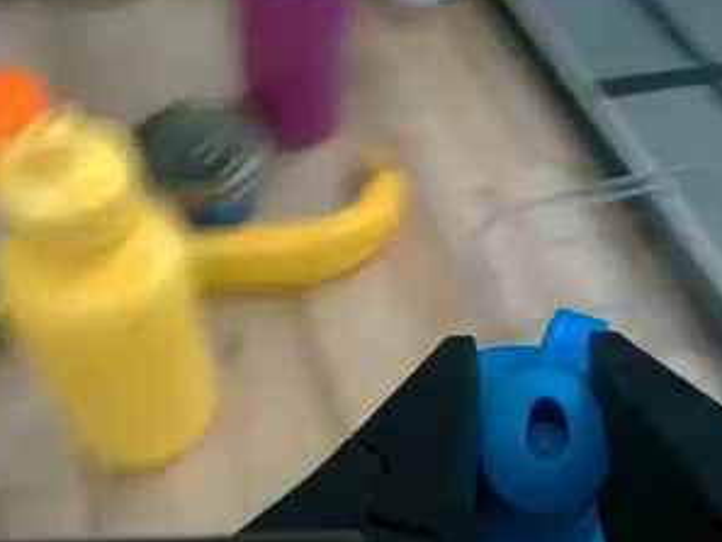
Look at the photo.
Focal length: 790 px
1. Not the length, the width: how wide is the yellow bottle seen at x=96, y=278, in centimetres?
7.1 centimetres
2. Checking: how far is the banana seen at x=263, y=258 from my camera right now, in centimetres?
44.9 centimetres
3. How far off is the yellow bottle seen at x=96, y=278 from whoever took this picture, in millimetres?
294 millimetres
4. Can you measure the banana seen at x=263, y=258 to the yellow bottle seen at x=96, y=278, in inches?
6.2 inches
